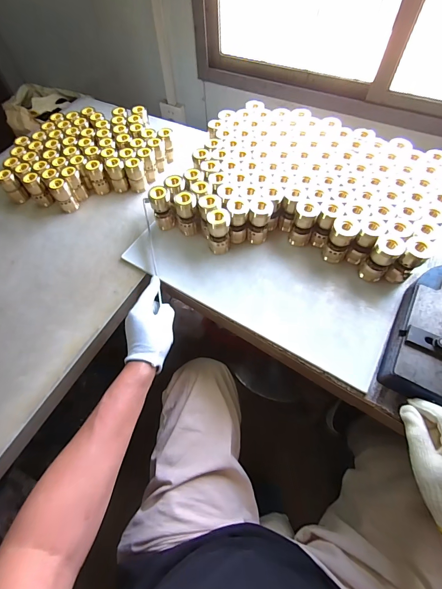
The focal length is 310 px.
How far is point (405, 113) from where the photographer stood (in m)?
0.670

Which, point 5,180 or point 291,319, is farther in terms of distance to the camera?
point 5,180

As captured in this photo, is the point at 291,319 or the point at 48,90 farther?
the point at 48,90

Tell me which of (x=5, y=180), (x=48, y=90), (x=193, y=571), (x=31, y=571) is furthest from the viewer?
(x=48, y=90)

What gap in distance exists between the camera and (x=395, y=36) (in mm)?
594

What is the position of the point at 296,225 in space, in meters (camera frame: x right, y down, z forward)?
(0.140, -0.132, 0.580)

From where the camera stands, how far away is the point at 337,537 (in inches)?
21.81

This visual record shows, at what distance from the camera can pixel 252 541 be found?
0.450 m

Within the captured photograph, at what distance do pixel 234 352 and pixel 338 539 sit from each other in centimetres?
72.4

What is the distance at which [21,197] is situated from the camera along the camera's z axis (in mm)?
706

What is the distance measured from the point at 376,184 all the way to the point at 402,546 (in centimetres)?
59.8

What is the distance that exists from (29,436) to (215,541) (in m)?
0.330

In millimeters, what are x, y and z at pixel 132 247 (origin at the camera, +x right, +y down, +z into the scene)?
(-185, -99, 626)

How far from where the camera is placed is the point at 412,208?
1.811 feet

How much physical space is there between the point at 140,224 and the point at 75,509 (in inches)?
19.84

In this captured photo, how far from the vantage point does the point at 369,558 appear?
514mm

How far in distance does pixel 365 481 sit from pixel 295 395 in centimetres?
51.8

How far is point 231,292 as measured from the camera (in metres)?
0.576

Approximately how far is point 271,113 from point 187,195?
315 millimetres

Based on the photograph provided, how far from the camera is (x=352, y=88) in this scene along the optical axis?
70.5cm

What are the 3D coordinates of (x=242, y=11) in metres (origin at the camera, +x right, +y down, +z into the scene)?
(0.050, -0.684, 0.708)

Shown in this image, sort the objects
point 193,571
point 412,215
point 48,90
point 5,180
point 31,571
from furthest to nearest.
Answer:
1. point 48,90
2. point 5,180
3. point 412,215
4. point 193,571
5. point 31,571
